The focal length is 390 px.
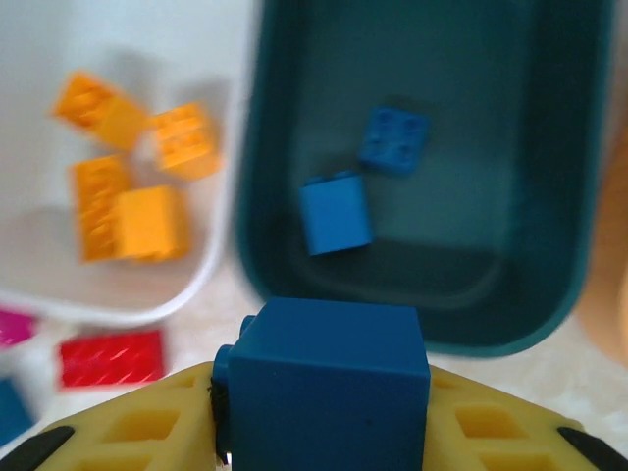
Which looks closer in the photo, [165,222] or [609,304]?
[609,304]

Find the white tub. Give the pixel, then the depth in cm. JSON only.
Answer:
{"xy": [196, 60], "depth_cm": 25.8}

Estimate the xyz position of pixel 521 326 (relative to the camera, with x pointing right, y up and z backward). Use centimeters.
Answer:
(9.7, -4.0, -17.8)

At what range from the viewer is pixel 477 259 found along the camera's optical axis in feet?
0.77

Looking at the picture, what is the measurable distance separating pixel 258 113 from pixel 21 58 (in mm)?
183

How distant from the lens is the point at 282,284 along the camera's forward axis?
0.693ft

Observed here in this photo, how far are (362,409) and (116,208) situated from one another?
20.6 cm

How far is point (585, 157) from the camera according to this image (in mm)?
174

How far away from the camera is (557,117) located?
0.649 feet

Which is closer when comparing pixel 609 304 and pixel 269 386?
pixel 269 386

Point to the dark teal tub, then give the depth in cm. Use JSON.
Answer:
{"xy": [471, 329], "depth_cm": 19.5}

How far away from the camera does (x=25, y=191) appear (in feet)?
0.88

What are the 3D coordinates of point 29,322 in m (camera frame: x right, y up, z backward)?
(-0.188, -0.055, -0.253)

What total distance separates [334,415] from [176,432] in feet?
0.09

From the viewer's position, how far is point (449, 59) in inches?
9.48

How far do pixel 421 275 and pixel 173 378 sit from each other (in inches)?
7.18

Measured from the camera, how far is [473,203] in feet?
0.77

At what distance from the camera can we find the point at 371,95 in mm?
245

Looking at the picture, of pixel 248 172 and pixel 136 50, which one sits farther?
pixel 136 50
